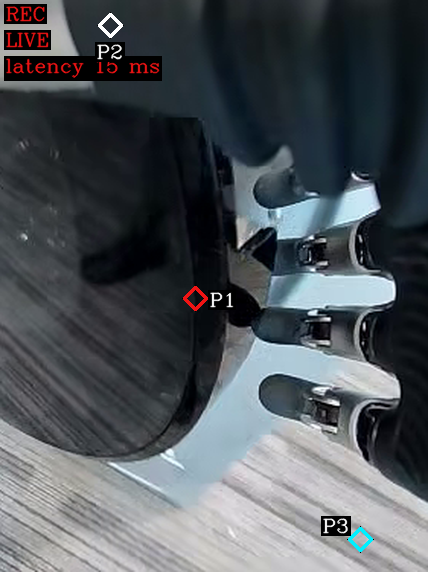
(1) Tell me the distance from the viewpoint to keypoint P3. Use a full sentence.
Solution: Keypoint P3 appears at a camera distance of 61.2 centimetres.
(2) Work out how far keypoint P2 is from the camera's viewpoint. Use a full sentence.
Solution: In camera coordinates, keypoint P2 has a depth of 5.8 centimetres.
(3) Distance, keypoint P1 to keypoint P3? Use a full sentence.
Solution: Between keypoint P1 and keypoint P3, the distance is 57.8 centimetres.
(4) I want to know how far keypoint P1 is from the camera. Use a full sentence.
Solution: In this image, the depth of keypoint P1 is roughly 15.5 centimetres.
